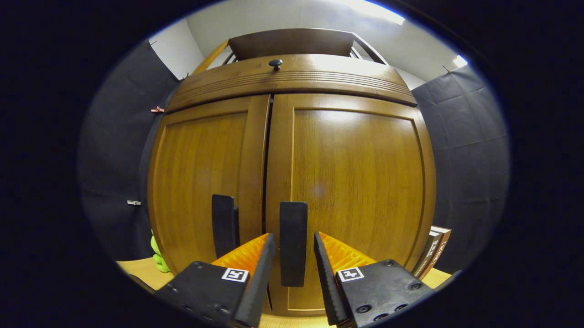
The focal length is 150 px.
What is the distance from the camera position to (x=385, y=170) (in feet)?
0.589

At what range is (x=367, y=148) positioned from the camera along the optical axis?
188 millimetres

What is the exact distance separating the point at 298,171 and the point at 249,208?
90 millimetres

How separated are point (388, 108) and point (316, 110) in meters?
0.131

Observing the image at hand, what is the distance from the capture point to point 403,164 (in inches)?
7.00

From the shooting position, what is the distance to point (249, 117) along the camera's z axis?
0.690ft

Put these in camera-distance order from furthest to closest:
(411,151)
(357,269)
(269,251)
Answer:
(411,151) > (269,251) > (357,269)

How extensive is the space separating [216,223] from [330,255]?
0.137 metres

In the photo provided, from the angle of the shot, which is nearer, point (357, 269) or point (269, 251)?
point (357, 269)

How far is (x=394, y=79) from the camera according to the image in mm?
206

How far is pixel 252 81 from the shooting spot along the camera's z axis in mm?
222

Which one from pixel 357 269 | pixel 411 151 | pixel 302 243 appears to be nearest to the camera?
pixel 357 269

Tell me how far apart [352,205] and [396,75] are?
341 millimetres

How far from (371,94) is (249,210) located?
292 millimetres

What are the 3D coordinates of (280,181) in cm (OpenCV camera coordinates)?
(-1.6, 2.2, 18.9)

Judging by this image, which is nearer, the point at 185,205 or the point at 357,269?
the point at 357,269

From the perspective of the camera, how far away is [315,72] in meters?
0.220

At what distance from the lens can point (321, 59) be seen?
231 mm

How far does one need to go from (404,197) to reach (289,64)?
34.4 cm

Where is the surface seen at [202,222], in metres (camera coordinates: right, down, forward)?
(-0.145, 0.102, 0.187)

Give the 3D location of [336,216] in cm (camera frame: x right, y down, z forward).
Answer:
(5.6, 7.2, 17.5)

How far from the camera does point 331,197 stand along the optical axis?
0.180 meters

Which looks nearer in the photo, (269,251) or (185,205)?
(269,251)
